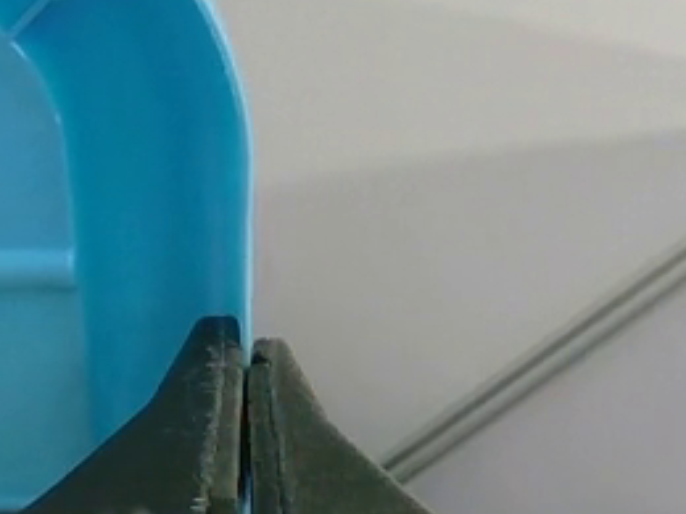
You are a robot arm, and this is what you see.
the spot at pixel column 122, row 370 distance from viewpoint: 150 mm
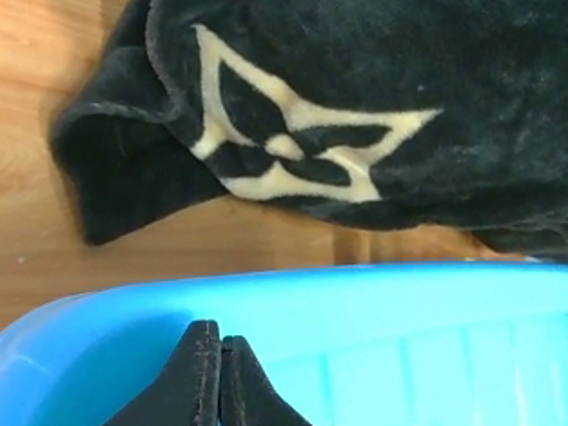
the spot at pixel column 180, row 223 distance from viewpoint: 403 mm
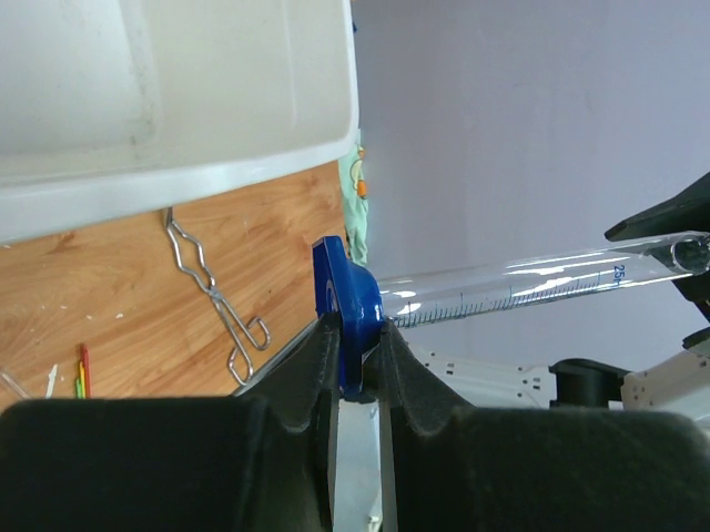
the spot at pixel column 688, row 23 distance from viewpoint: 599 mm
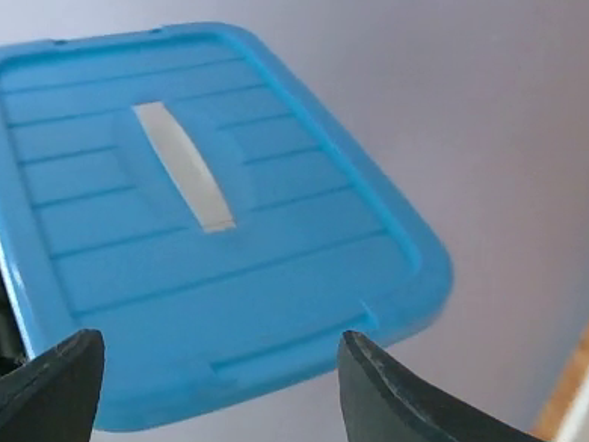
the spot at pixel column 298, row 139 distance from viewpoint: 387 mm
